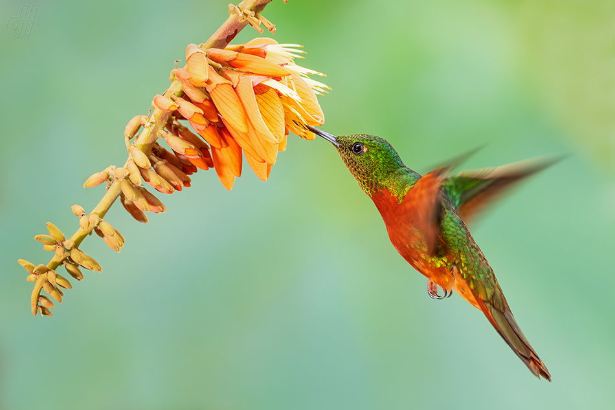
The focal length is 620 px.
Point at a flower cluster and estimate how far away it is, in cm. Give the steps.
Position in the image: (221, 140)
Opposite edges: (29, 277), (301, 52)
Span in pixels = sqrt((301 - 29)^2 + (277 - 52)^2) = 353 px
Real span ≈ 10.8 cm
Distance = focal length * real span / span in pixels = 620 * 10.8 / 353 = 19.0 cm
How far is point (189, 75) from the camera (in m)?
0.179
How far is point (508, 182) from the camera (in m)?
0.203
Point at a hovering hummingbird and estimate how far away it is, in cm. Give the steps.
Position in the image: (440, 225)
Opposite edges: (308, 126), (549, 380)
Span in pixels = sqrt((549 - 308)^2 + (380 - 126)^2) = 350 px
Real span ≈ 11.7 cm
Distance = focal length * real span / span in pixels = 620 * 11.7 / 350 = 20.7 cm
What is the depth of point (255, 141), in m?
0.176
